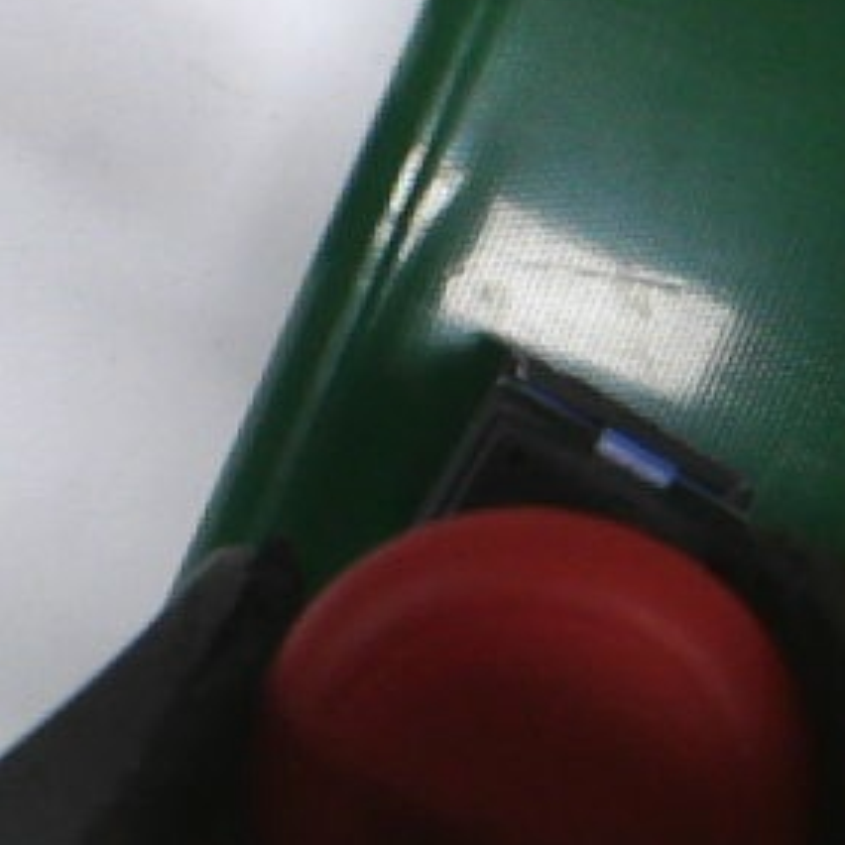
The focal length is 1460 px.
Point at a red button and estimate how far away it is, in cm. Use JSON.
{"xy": [537, 751], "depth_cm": 10.1}
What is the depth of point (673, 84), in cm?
17.2
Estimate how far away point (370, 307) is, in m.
0.17
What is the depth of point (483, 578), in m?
0.10
